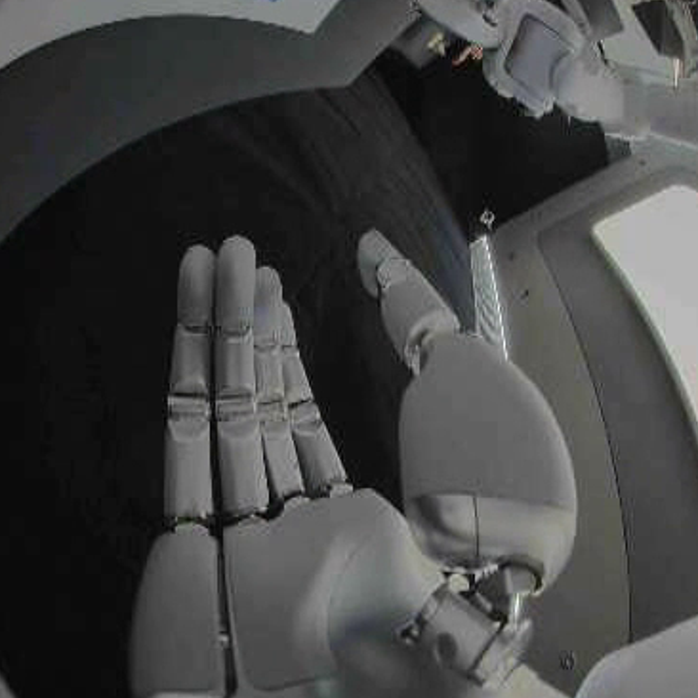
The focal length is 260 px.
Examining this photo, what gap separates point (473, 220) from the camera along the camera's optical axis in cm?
234.6

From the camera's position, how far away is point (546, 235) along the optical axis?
1.796 m

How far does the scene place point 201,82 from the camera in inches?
7.66

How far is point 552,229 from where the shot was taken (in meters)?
1.768

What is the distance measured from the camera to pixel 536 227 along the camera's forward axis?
190.6 cm

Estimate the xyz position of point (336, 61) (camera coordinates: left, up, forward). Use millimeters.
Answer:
(28, 482, 410)

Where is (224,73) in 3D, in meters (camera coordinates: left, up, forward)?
(0.147, 0.256, 0.212)

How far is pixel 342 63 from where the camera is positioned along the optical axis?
434mm

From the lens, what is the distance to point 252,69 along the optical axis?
24.7 cm

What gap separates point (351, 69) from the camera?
1.642ft

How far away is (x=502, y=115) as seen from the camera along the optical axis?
1588 millimetres
